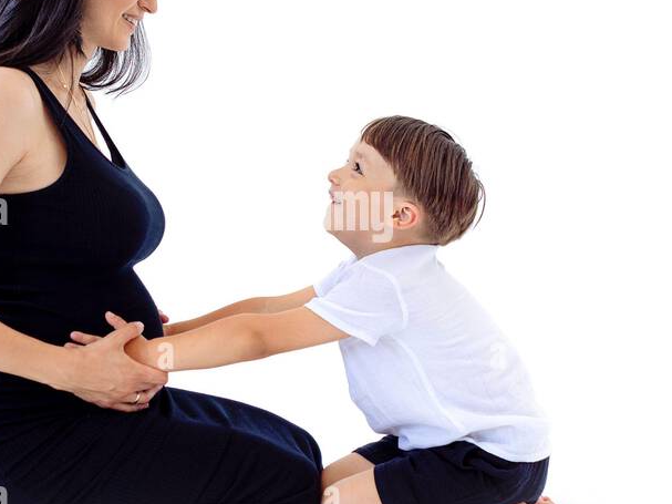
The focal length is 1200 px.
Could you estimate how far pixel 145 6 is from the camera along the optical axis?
247cm

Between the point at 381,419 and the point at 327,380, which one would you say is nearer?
the point at 381,419

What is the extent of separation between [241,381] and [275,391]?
11 cm

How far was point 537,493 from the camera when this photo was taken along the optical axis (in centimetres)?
257

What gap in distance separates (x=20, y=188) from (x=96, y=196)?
0.14 m

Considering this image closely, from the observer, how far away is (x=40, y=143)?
7.25 feet

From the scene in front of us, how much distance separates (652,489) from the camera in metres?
2.84

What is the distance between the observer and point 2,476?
2287 millimetres

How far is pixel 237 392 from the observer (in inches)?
139

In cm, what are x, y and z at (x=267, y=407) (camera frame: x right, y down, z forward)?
(-20, 45, 348)

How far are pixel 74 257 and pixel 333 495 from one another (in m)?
0.71

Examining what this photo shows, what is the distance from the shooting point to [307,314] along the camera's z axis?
2383mm

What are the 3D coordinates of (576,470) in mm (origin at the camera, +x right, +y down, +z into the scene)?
(600, 545, 2988)

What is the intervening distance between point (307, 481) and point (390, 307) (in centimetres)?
41

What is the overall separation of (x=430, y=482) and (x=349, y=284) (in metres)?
0.43

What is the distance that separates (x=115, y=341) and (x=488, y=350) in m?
0.77

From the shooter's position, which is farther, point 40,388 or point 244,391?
point 244,391

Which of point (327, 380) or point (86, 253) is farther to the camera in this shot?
point (327, 380)

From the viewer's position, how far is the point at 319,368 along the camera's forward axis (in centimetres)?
365

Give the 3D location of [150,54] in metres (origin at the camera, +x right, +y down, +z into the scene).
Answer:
(-0.43, -0.46, 2.80)

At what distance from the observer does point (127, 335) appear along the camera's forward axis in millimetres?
2283
